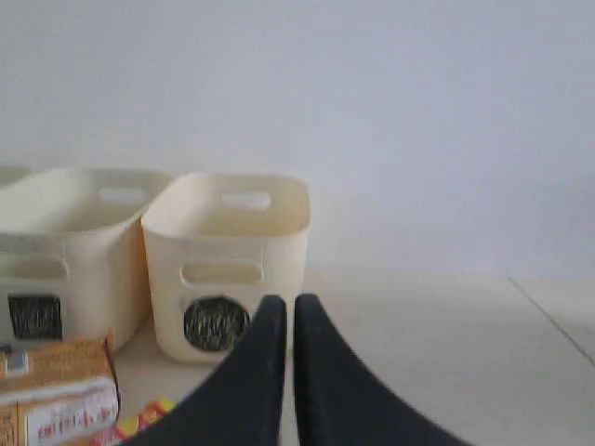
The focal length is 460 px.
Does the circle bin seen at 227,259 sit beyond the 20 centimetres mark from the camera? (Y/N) Y
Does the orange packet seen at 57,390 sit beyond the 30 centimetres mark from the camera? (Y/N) Y
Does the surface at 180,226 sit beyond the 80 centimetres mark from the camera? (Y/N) N
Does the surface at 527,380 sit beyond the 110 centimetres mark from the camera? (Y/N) N
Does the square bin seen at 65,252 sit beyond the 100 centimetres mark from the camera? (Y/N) N
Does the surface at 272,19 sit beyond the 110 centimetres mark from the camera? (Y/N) N
